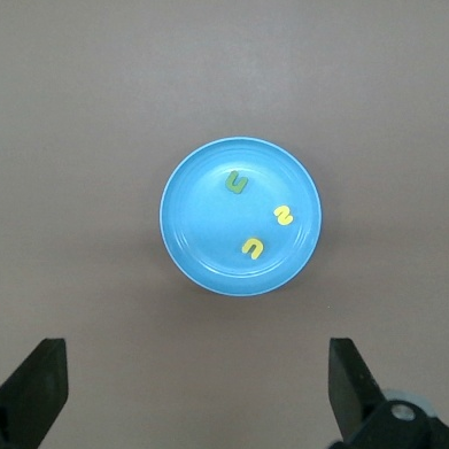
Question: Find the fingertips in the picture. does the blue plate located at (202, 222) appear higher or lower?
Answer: The blue plate located at (202, 222) is higher in the picture.

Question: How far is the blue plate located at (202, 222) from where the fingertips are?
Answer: Looks like 39.9 centimetres.

